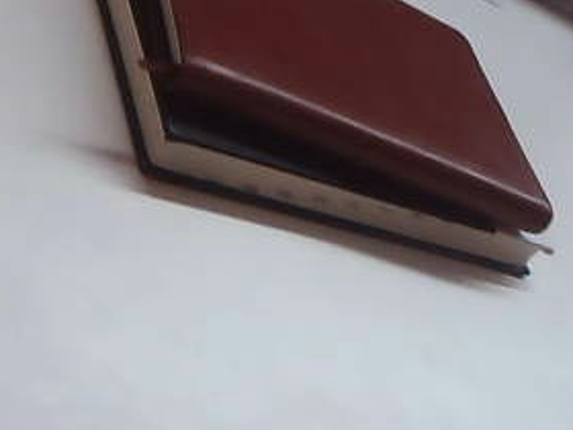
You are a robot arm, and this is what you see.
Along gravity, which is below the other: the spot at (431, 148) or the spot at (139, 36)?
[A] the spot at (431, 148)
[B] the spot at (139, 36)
B
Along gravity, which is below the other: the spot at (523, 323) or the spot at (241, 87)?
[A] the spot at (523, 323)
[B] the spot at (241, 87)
A
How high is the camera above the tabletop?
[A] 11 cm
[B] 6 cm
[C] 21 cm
C
